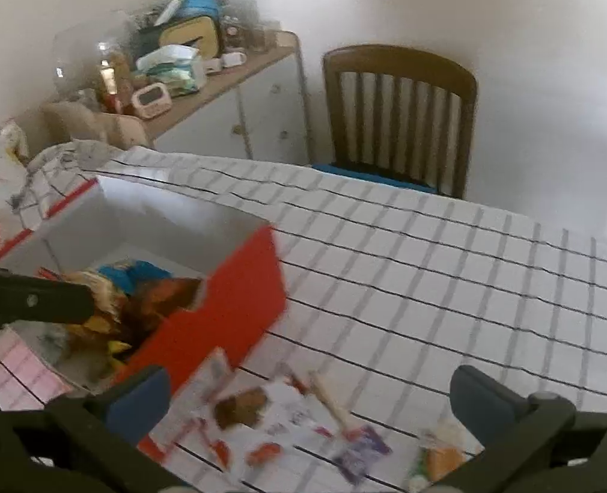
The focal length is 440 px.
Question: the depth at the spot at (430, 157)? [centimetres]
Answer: 112.1 centimeters

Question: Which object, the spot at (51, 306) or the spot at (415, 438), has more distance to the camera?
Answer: the spot at (415, 438)

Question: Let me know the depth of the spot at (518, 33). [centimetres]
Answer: 87.9 centimeters

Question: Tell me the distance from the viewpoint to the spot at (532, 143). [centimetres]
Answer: 103.0 centimeters

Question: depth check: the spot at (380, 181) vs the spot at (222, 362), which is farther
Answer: the spot at (380, 181)

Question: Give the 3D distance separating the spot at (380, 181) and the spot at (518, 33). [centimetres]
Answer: 53.8 centimeters

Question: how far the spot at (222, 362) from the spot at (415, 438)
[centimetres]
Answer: 17.2 centimeters

